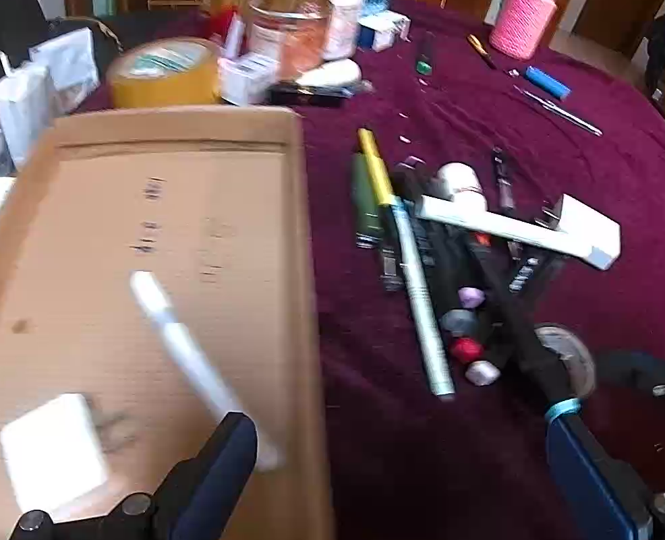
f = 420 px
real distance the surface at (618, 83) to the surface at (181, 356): 89.6 centimetres.
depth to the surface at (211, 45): 34.6 centimetres.
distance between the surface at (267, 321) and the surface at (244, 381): 3.7 centimetres.
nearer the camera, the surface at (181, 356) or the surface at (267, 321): The surface at (181, 356).
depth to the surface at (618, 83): 63.8 centimetres.
